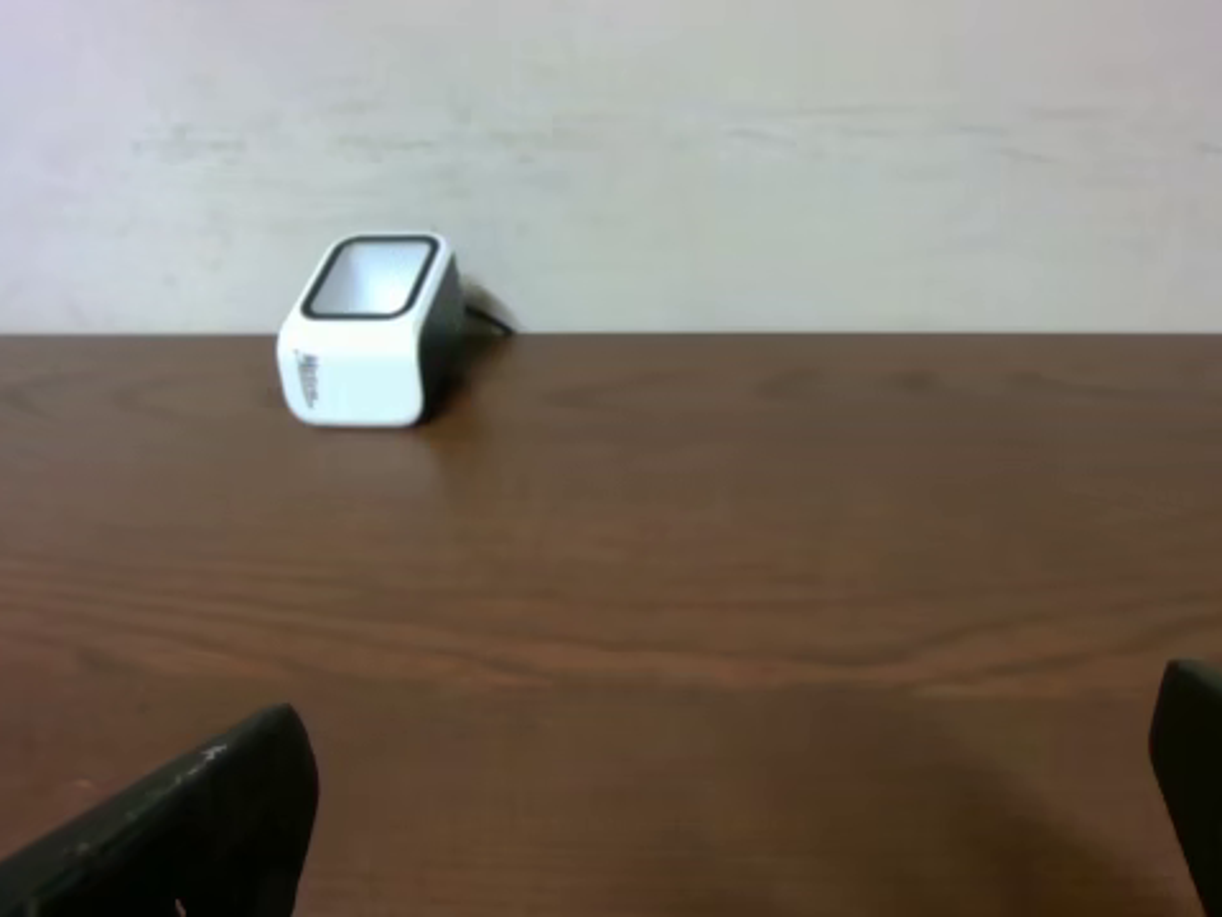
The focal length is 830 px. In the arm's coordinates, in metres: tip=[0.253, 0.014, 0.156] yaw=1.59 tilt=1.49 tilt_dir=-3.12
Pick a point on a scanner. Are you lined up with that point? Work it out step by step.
Scanner: pixel (372, 327)
Where the gripper would land if lowered straight down: below the picture
Offset right in the picture ≈ -0.194 m
Offset up in the picture ≈ 0.371 m
Picture right, in the arm's axes = (cos(yaw), sin(yaw)) = (cos(1.59), sin(1.59)) = (-0.019, 1.000)
Picture up, in the arm's axes = (-sin(yaw), cos(yaw)) = (-1.000, -0.019)
Move = offset right × picture right + offset up × picture up = -0.194 × (-0.019, 1.000) + 0.371 × (-1.000, -0.019) = (-0.367, -0.201) m
Goal = tip + move = (0.253, 0.014) + (-0.367, -0.201) = (-0.114, -0.187) m
Distance to move = √((-0.367)² + (-0.201)²) = 0.418 m
Lined up (within 0.02 m)? 0.418 ≥ 0.02, so no
